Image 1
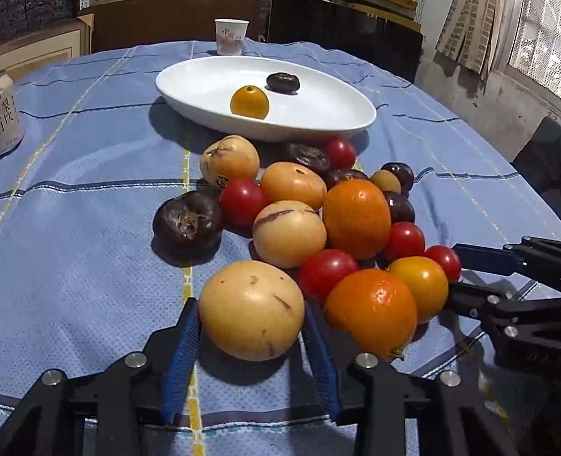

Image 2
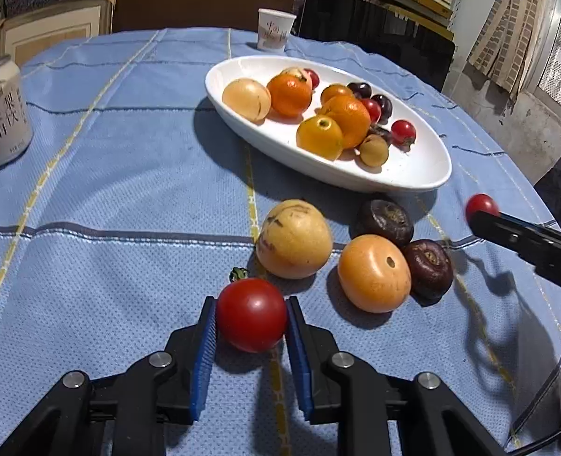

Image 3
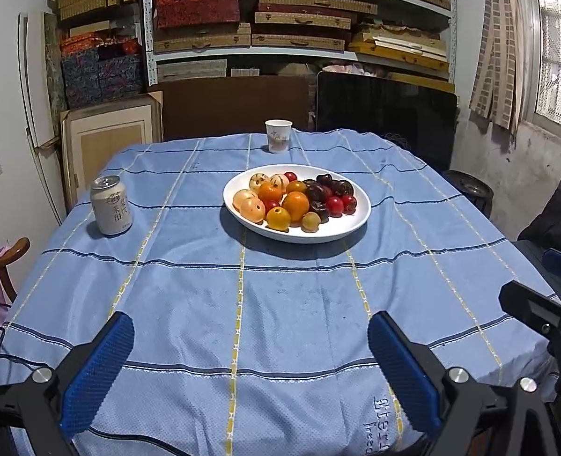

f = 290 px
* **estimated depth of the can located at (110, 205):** 405 millimeters.
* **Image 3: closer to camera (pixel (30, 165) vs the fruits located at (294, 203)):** The fruits located at (294, 203).
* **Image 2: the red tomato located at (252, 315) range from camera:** 105 millimeters.
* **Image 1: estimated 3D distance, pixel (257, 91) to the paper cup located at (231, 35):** 372 millimeters.
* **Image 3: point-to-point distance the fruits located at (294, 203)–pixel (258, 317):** 200 millimeters.
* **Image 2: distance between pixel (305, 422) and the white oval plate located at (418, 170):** 247 millimeters.
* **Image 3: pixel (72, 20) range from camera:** 1068 millimeters.
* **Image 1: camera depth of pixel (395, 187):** 218 millimeters.
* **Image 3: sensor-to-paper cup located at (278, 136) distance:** 749 millimeters.
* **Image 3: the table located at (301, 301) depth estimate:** 345 millimeters.
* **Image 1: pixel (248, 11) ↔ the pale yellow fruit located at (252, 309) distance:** 1524 millimeters.
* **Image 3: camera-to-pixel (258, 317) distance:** 321 millimeters.
